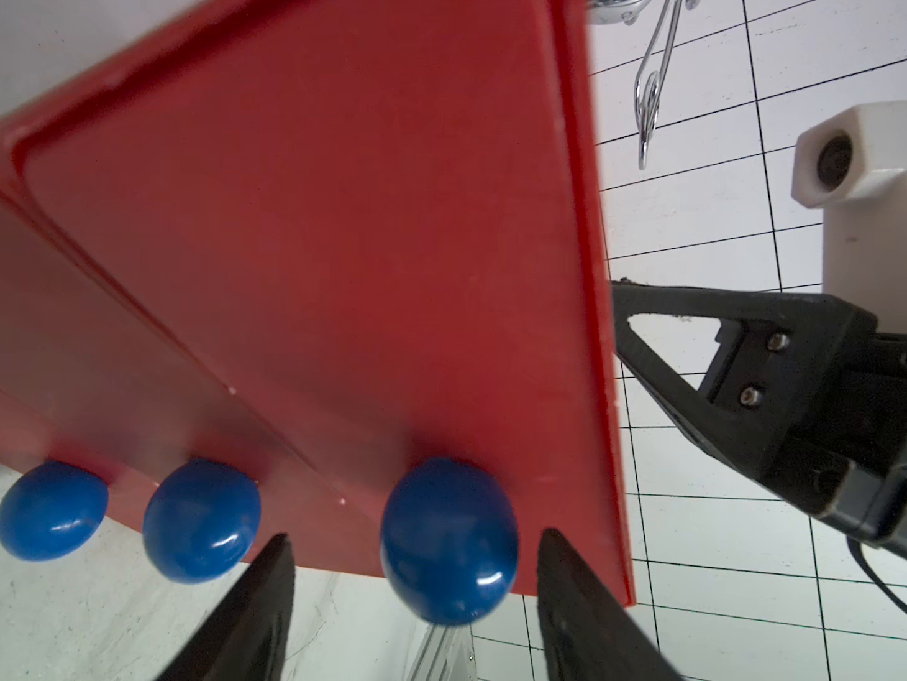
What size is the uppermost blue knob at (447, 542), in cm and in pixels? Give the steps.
Real size ≈ 2.8 cm
Endpoints: (381, 542), (518, 542)
Apparent size = 518 − 381 = 137 px
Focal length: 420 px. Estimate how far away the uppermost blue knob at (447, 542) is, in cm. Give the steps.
Distance from the camera = focal length × real size ÷ apparent size = 420 × 2.8 ÷ 137 = 8.6 cm
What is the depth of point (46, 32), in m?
0.198
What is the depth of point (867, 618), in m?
0.443
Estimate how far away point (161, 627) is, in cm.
21.7
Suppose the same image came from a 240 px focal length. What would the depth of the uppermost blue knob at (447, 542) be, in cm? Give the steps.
Distance from the camera = focal length × real size ÷ apparent size = 240 × 2.8 ÷ 137 = 4.9 cm
